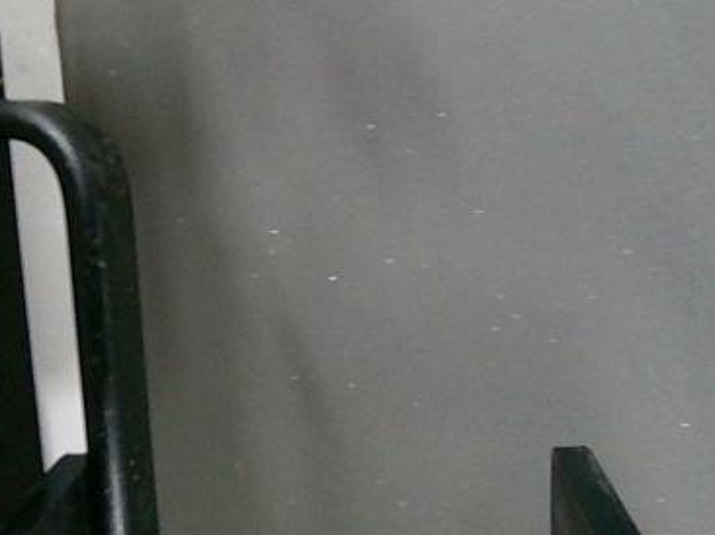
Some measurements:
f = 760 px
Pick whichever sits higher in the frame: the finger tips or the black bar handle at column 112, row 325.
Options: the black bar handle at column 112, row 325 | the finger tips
the black bar handle at column 112, row 325
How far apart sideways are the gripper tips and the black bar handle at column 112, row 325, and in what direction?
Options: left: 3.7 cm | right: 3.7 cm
left: 3.7 cm
